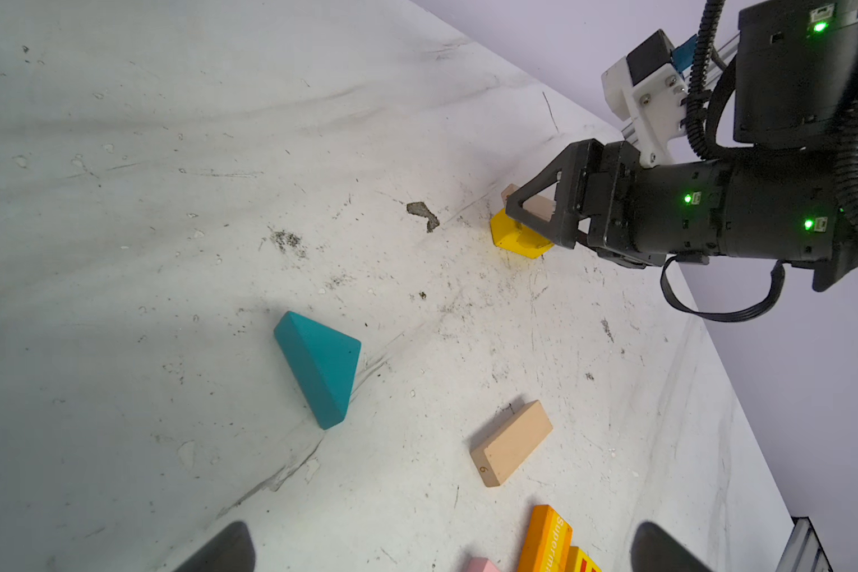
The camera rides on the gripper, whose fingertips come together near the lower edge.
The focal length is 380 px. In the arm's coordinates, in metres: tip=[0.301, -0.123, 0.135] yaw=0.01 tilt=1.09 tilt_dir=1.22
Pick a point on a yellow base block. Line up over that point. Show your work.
Yellow base block: pixel (518, 238)
Spot straight below the gripper: (298, 554)
Offset right in the image: about 0.153 m
Offset up in the image: about 0.244 m
Image right, in the arm's axes = (cos(yaw), sin(yaw)) = (cos(0.01), sin(0.01)) = (1.000, 0.010)
Image up, in the arm's axes = (-sin(yaw), cos(yaw)) = (-0.010, 1.000)
Move = offset right * image right + offset up * image up = 0.153 * (1.000, 0.010) + 0.244 * (-0.010, 1.000) = (0.151, 0.246) m
Target = tip + move = (0.301, -0.123) + (0.151, 0.246) = (0.452, 0.123) m
Length of the move = sqrt(0.151^2 + 0.246^2) = 0.289 m
Lined up before moving (within 0.02 m)? 0.289 >= 0.02, so no
